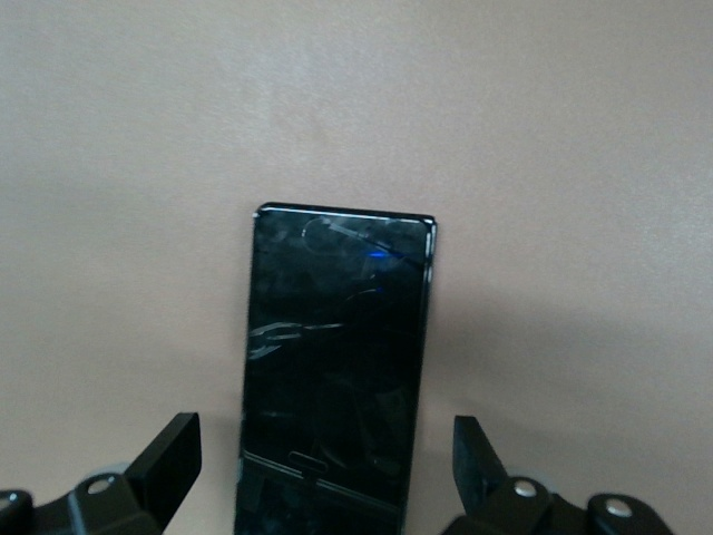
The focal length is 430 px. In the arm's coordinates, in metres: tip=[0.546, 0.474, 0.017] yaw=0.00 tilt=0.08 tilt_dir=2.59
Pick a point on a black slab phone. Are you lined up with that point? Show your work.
Black slab phone: at (340, 281)
Spot straight below the gripper: (335, 409)
Error right in the picture ≈ 0.003 m
Error up in the picture ≈ 0.053 m
Picture right, in the arm's axes = (cos(yaw), sin(yaw)) = (cos(0.00), sin(0.00)) = (1.000, 0.000)
Picture up, in the arm's axes = (-sin(yaw), cos(yaw)) = (0.000, 1.000)
Move = error right × picture right + error up × picture up = 0.003 × (1.000, 0.000) + 0.053 × (0.000, 1.000) = (0.003, 0.053) m
New position = tip + move = (0.546, 0.474) + (0.003, 0.053) = (0.549, 0.527) m
Distance to move = √(0.003² + 0.053²) = 0.053 m
Lined up (within 0.02 m)? 0.053 ≥ 0.02, so no
